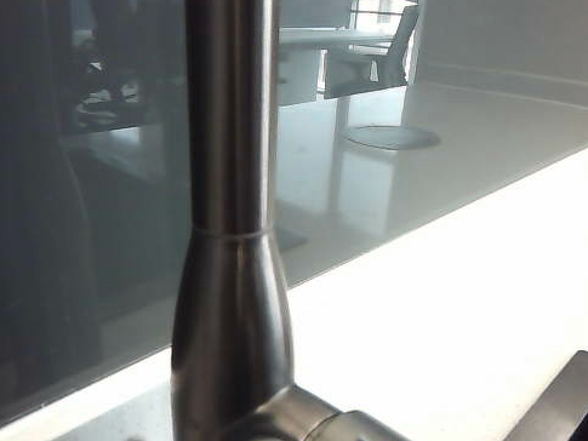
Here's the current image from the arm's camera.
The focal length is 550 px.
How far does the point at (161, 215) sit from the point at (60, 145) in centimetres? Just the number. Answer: 5.4
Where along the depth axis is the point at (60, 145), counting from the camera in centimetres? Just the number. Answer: 19.6
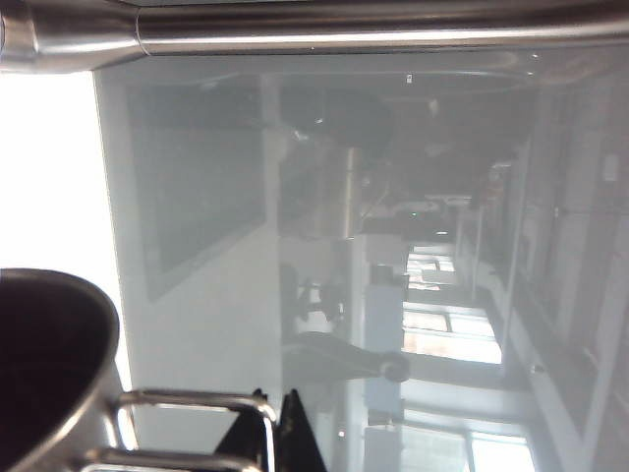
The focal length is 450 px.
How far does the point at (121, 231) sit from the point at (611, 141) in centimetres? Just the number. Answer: 34.6
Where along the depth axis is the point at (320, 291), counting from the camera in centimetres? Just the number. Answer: 33.7
